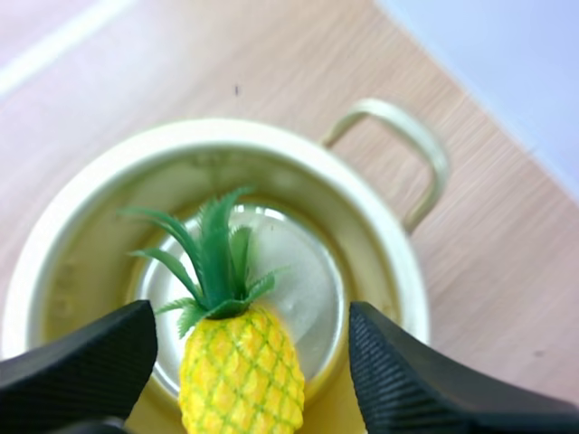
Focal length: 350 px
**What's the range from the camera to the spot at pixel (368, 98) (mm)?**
237 mm or so.

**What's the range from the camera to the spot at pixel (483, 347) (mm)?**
209 mm or so.

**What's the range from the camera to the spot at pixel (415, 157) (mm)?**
229 mm or so.

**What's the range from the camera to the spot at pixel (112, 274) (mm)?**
187 mm or so.

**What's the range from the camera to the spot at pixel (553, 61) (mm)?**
239 mm or so.

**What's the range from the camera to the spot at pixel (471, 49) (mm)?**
242 mm or so.

